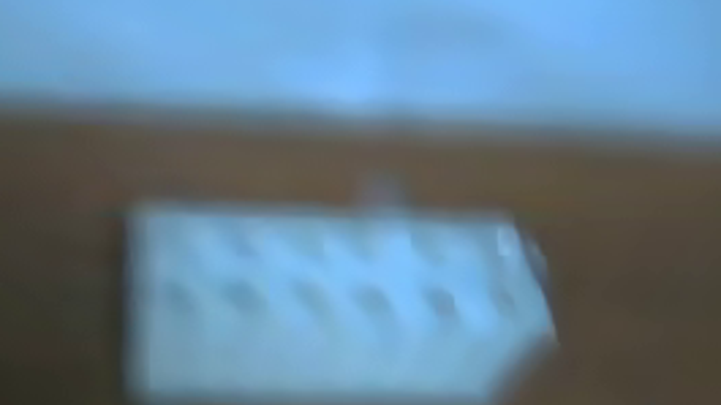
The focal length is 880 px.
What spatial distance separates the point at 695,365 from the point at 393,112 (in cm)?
22.6

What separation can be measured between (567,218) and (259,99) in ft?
0.679

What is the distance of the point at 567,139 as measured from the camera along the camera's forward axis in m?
0.618

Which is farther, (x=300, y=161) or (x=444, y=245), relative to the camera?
(x=300, y=161)

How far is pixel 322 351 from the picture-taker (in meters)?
0.419

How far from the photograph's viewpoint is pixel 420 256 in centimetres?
42.4

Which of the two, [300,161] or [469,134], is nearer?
[300,161]

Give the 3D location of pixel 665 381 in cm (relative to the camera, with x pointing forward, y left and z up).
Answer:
(52.8, -16.5, -9.8)

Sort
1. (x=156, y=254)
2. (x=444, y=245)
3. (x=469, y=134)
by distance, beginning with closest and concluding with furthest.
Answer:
(x=156, y=254) → (x=444, y=245) → (x=469, y=134)

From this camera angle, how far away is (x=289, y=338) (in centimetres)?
40.4

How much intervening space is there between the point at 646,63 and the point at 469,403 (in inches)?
9.43

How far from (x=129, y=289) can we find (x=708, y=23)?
36.8cm

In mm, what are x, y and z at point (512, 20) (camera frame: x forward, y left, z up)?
(520, -85, 106)

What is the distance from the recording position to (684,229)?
0.600 m

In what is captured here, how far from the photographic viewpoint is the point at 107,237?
0.491 m

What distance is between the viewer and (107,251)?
486 millimetres

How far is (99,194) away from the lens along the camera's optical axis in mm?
507

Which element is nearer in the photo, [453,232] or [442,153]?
[453,232]

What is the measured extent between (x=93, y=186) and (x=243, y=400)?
0.523 feet

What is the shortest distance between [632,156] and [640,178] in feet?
0.061

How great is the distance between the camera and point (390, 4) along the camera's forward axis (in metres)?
0.498

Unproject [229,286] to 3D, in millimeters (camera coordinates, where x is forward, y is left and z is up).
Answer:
(392, 59, -37)

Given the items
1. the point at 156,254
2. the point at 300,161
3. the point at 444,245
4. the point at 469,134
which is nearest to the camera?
the point at 156,254
